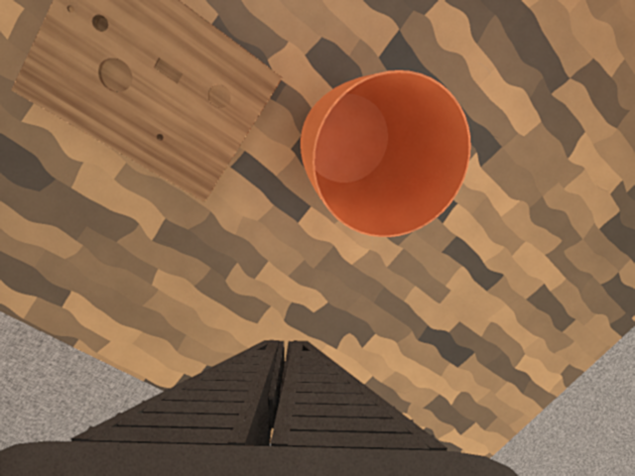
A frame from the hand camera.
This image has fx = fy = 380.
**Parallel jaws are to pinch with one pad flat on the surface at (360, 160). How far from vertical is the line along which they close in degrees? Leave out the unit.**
0

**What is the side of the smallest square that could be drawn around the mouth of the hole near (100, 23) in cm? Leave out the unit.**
1

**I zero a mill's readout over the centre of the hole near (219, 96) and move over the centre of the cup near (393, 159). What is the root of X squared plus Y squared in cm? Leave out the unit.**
11

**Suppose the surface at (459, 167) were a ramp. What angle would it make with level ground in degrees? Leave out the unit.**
90

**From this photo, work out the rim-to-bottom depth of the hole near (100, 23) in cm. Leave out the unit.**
1

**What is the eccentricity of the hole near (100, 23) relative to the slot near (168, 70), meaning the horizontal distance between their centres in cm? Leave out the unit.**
5

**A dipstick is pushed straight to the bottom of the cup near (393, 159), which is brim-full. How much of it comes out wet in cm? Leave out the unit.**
12

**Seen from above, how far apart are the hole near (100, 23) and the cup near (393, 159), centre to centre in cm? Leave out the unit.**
20

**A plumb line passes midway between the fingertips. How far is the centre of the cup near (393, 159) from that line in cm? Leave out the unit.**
8

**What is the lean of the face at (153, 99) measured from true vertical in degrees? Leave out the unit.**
90

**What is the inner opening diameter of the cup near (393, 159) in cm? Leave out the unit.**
9

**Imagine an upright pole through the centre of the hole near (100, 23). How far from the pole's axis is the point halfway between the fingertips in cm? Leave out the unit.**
16

